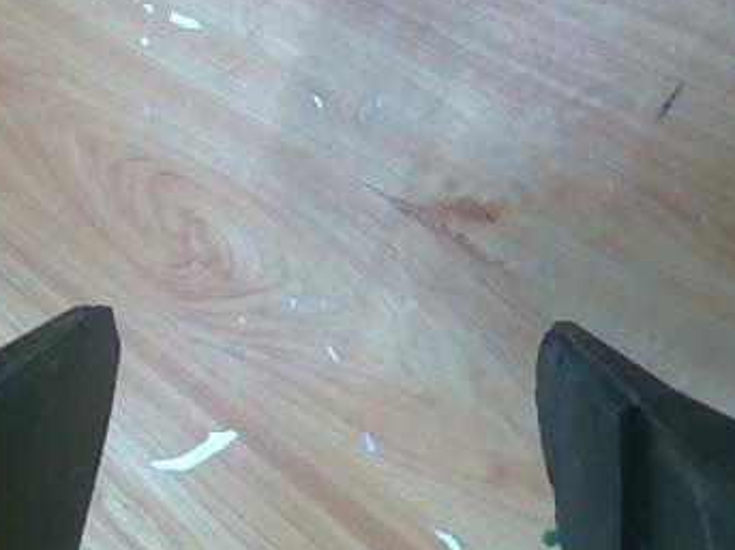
[INFO] the surface at x=7, y=420 camera depth: 0.106 m
[INFO] measured depth of the surface at x=142, y=99: 0.211 m
[INFO] d_depth(the surface at x=423, y=521, the surface at x=641, y=311): 0.039 m
[INFO] deeper of the surface at x=88, y=46 and the surface at x=641, y=238: The surface at x=88, y=46
[INFO] the surface at x=508, y=339 camera distance: 0.177 m
